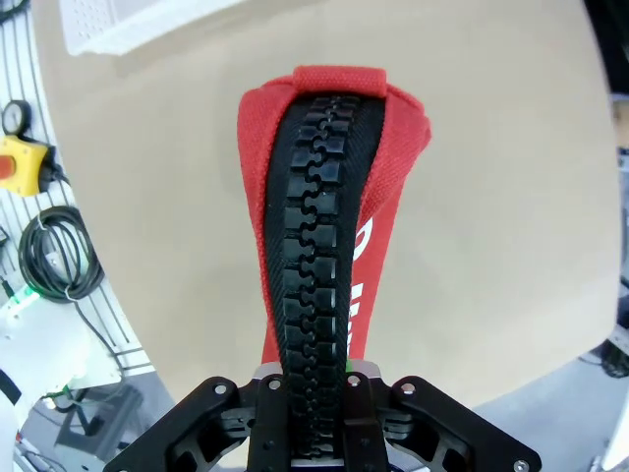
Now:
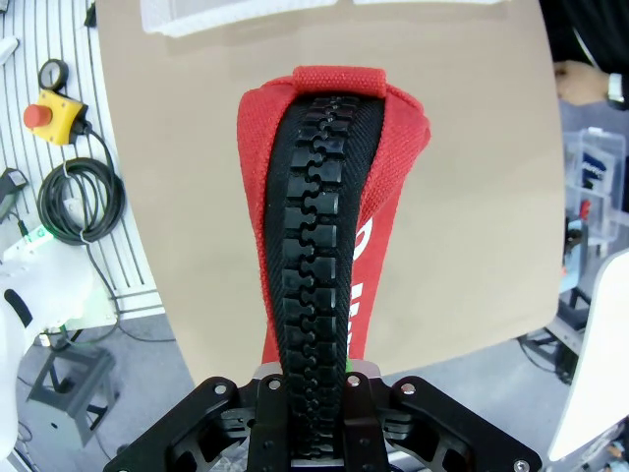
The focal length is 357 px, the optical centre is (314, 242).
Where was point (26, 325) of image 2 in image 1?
[14, 402]
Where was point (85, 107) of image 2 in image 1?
[51, 149]
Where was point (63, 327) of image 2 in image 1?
[66, 388]
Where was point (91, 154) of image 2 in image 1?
[67, 201]
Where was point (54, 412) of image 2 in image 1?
[83, 455]
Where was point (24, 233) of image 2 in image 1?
[10, 294]
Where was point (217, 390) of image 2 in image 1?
on the gripper
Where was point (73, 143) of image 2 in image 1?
[45, 191]
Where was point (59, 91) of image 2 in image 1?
[23, 135]
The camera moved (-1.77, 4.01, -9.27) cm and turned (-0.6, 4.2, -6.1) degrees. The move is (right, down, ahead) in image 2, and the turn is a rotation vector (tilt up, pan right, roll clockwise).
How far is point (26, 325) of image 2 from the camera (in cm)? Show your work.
Same point in image 1: (14, 402)
Lens distortion: too large to triangulate
Depth ≈ 35.9 cm
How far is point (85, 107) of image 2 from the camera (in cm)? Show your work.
Same point in image 1: (51, 149)
Lens distortion: too large to triangulate
Depth ≈ 46.7 cm
